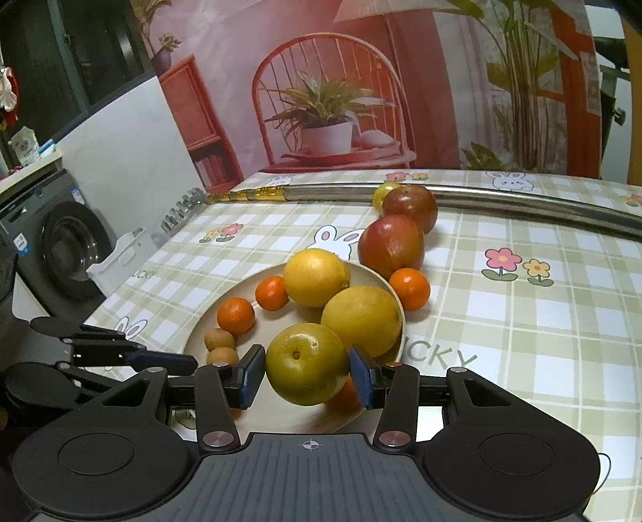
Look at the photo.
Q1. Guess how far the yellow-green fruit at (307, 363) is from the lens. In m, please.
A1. Maybe 0.130 m.

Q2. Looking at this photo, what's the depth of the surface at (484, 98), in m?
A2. 0.488 m, roughly.

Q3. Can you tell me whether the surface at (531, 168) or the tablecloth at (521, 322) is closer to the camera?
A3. The tablecloth at (521, 322).

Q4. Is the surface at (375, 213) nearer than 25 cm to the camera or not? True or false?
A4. False

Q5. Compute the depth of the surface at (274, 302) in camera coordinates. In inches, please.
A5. I'd estimate 11.3 in.

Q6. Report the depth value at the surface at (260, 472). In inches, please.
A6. That's 1.9 in.

